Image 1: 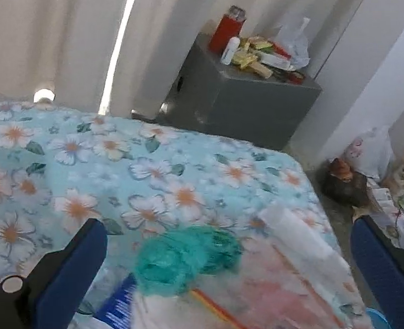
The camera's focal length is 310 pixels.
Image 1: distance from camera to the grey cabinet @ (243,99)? About 110.7 cm
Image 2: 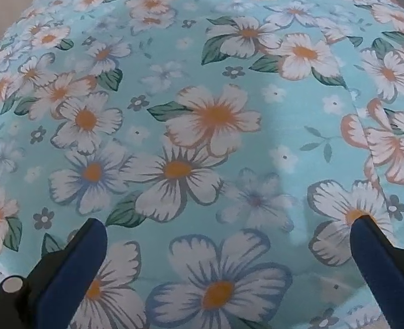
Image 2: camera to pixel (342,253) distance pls About 16.1 cm
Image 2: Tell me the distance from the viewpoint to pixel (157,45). About 29.1 cm
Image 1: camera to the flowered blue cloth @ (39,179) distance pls About 37.5 cm
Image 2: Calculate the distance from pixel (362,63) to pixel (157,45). About 20.0 cm
